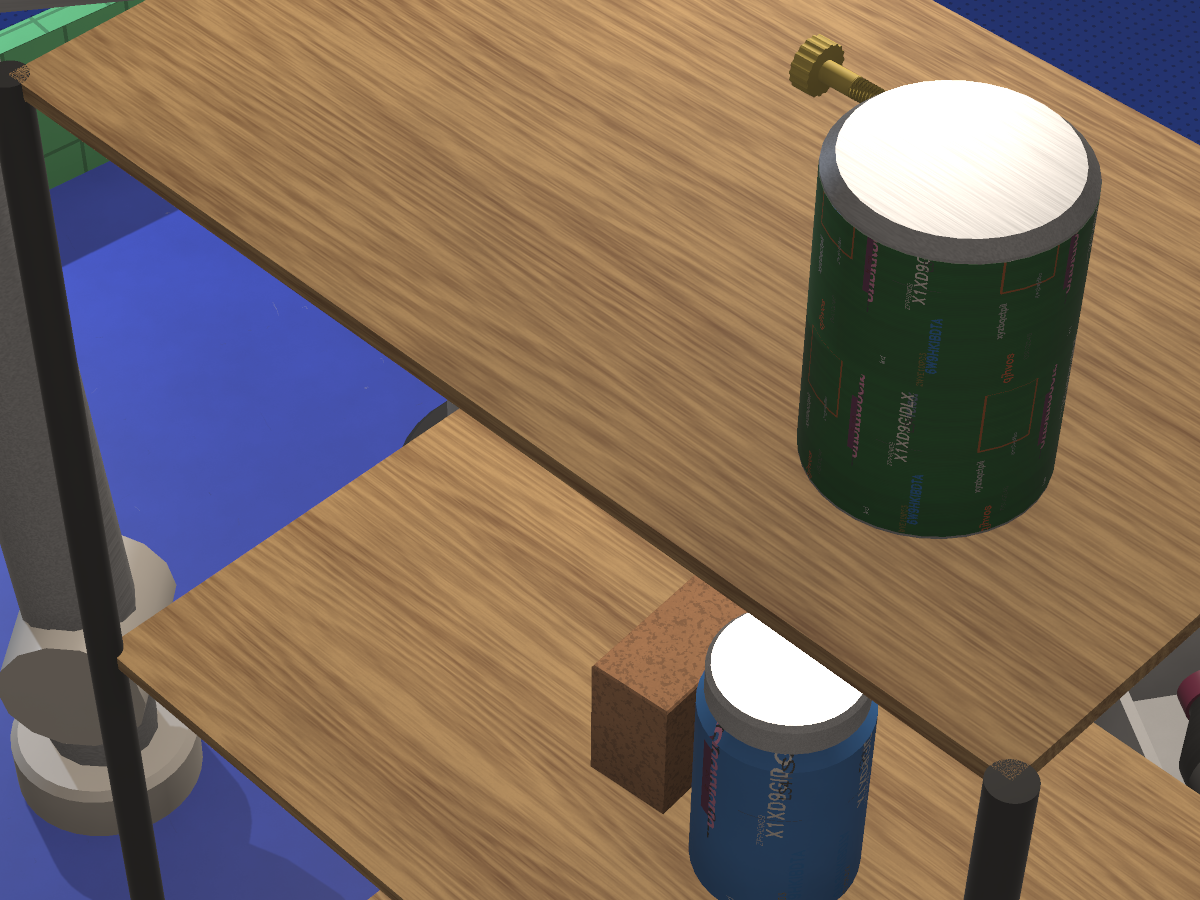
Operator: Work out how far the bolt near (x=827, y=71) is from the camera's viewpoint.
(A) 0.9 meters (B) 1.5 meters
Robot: A
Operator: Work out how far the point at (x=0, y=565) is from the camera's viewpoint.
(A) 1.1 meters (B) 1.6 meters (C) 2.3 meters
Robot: B
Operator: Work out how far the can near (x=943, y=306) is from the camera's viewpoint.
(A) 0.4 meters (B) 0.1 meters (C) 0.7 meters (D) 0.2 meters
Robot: C
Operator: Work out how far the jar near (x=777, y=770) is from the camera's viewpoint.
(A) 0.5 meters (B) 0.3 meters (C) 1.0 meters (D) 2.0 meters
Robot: C
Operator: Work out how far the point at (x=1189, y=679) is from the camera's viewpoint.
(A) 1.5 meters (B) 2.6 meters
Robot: A
